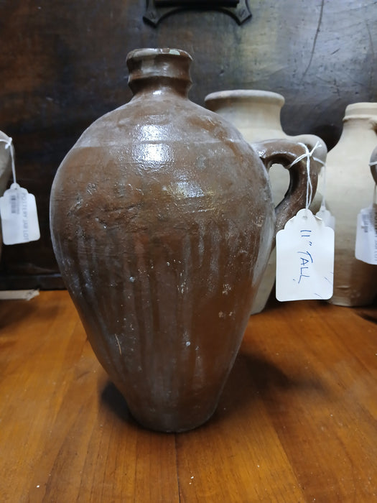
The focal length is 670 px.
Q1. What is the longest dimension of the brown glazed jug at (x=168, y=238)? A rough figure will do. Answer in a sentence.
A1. That's around 27 centimetres.

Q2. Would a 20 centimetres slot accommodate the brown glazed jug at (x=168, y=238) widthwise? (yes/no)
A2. yes

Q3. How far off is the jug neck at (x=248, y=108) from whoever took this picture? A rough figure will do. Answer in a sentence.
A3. Its depth is about 70 centimetres.

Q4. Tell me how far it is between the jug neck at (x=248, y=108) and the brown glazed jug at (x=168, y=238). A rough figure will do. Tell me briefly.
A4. About 29 centimetres apart.

